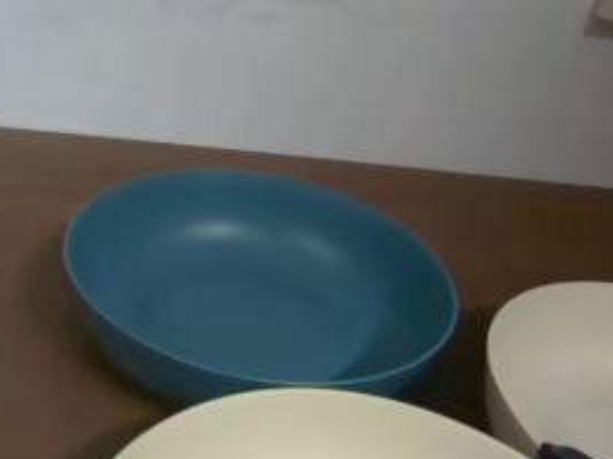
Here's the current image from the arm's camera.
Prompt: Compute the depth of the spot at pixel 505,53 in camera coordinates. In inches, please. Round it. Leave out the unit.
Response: 25

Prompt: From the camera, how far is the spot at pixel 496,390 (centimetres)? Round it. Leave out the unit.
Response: 33

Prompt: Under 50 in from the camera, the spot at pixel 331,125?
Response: yes

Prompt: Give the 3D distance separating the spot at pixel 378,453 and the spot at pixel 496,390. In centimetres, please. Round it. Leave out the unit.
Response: 6

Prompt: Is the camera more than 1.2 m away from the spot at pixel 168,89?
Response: no

